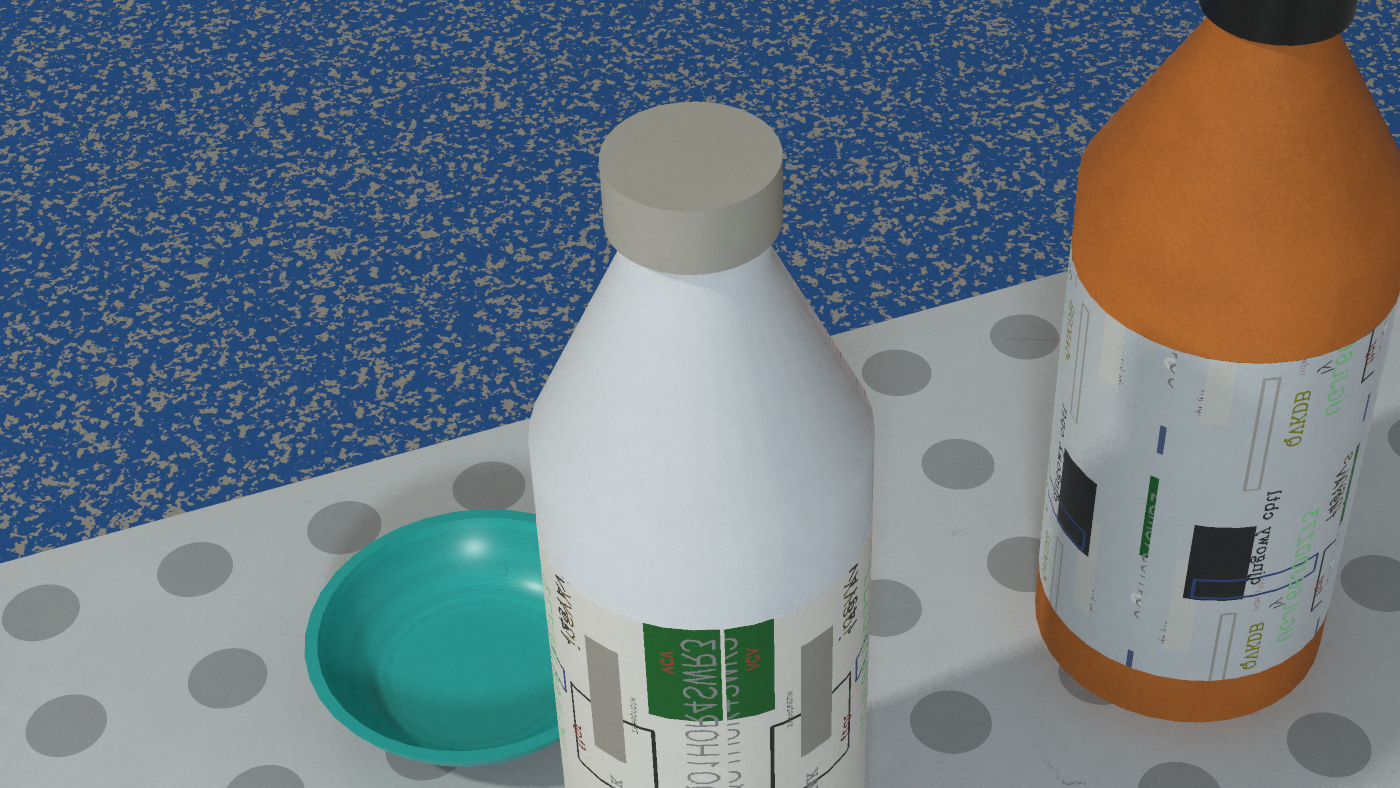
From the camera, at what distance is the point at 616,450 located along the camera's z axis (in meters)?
0.394

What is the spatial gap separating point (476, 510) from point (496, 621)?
0.093 ft

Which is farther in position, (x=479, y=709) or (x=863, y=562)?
(x=479, y=709)

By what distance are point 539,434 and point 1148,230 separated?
134 millimetres

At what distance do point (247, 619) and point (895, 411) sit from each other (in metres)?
0.180

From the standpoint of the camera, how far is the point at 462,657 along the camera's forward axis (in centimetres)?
55.8

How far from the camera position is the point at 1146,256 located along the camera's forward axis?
46.2 centimetres

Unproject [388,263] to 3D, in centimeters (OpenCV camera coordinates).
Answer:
(-27.7, -11.6, 205.6)

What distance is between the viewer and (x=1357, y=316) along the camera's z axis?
46.5 cm

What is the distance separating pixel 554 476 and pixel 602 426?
0.054ft

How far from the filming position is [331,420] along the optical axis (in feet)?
6.253

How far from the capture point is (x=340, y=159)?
7.128 feet

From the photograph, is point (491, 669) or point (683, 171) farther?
point (491, 669)

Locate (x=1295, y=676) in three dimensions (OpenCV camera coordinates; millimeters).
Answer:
(140, 67, 545)

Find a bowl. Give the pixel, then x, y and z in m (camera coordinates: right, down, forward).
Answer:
[440,641], at (-0.063, 0.060, 0.562)

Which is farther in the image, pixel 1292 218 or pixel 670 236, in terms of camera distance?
pixel 1292 218

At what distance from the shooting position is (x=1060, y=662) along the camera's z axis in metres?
0.556

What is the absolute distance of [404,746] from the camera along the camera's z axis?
1.704ft
